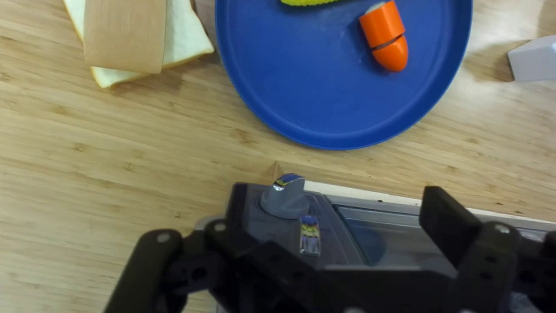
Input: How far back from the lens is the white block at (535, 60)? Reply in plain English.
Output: Depth: 31.0 centimetres.
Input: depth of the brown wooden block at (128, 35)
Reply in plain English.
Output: About 25.5 centimetres.
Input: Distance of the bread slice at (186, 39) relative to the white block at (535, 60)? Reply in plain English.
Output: ~33.1 centimetres
